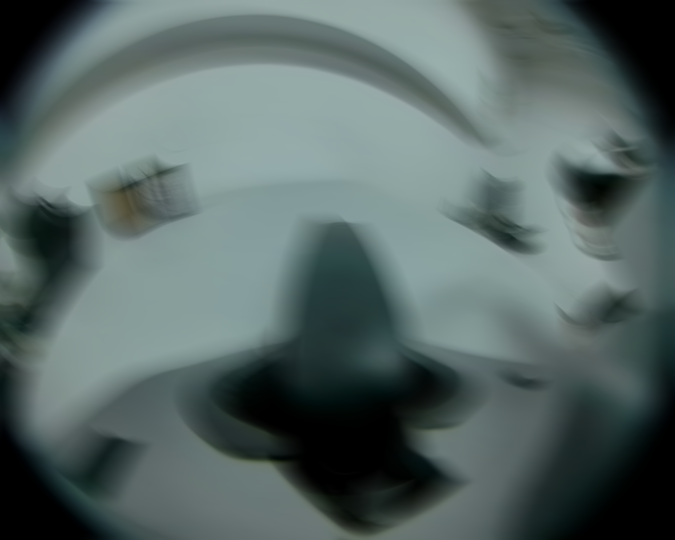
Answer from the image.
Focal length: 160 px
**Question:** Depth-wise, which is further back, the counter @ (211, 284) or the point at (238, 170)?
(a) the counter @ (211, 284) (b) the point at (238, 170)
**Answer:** b

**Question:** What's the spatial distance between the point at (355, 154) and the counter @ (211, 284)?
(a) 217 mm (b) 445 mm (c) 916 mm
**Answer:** c

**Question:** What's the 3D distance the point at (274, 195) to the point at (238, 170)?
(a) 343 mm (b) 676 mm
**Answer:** a

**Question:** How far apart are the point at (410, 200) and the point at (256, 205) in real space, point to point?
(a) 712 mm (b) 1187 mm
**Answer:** b

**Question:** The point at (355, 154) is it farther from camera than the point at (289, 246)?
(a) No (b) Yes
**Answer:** b

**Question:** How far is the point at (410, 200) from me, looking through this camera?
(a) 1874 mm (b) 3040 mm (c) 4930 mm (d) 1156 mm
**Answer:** d

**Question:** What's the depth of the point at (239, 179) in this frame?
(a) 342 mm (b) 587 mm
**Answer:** b

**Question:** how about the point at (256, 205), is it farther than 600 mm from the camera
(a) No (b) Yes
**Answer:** a

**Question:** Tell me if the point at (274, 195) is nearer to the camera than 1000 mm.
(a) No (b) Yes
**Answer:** b

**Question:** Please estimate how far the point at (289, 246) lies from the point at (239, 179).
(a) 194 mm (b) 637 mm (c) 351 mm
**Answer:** b

